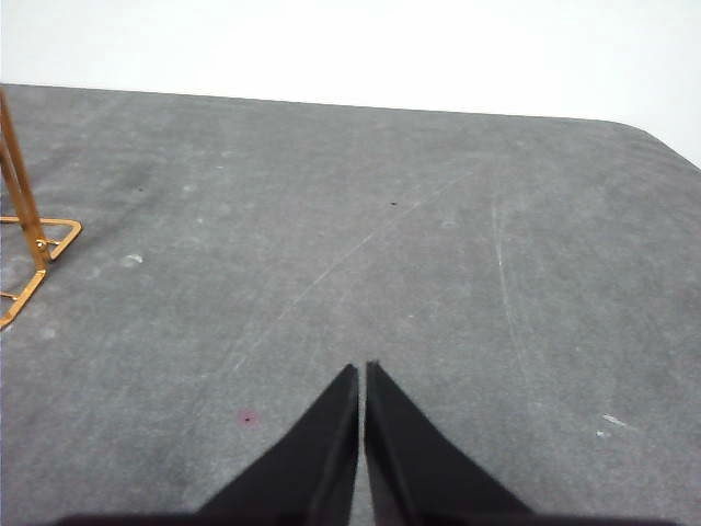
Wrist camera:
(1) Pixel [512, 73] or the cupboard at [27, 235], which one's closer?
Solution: The cupboard at [27, 235]
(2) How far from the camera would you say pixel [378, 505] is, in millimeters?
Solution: 105 millimeters
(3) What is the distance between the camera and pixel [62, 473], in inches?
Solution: 8.5 inches
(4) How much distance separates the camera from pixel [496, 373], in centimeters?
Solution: 28.4 centimeters
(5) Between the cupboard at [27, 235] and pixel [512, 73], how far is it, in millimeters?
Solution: 577 millimeters
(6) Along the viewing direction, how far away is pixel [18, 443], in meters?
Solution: 0.226 meters
